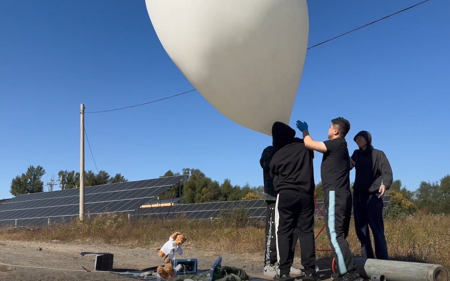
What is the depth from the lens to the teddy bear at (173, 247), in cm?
387.1
